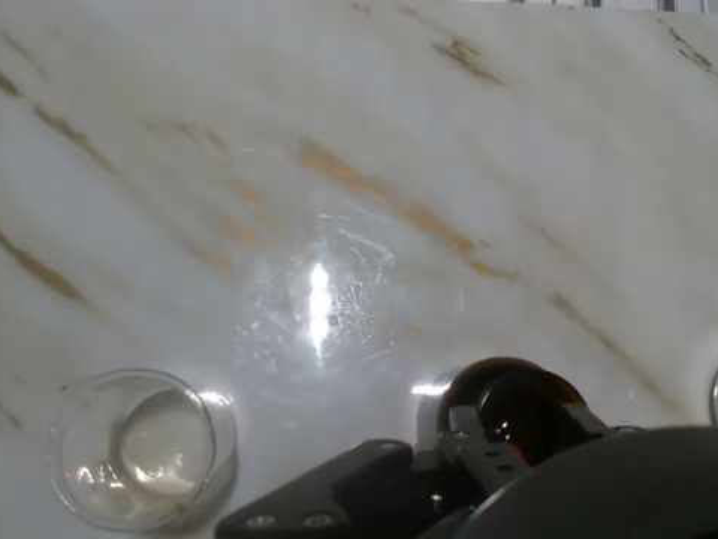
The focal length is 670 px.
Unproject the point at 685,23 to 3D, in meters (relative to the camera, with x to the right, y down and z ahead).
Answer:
(0.188, -0.142, 0.380)

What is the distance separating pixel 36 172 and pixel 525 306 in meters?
0.252

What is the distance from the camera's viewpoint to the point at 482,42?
37.2cm

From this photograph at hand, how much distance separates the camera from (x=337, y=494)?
0.114 meters

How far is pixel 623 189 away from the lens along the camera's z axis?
359 millimetres

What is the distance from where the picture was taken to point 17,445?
0.320 meters

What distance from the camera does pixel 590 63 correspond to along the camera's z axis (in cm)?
37.2

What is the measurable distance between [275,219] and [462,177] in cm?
10.0

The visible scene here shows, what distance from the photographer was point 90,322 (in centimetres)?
33.3

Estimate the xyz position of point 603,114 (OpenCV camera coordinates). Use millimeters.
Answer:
(135, -86, 367)

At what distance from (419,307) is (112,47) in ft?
0.680

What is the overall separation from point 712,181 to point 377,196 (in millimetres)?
186

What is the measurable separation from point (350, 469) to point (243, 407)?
21.2 centimetres

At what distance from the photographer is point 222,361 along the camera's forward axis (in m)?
0.332

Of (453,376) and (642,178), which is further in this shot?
(642,178)

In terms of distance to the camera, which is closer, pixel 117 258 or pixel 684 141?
pixel 117 258

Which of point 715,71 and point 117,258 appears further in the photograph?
point 715,71

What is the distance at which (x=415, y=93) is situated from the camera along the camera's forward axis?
0.364m

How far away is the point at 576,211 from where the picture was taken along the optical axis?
1.164ft

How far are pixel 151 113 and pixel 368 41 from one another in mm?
120

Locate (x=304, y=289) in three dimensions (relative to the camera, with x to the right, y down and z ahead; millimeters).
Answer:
(-27, 10, 340)
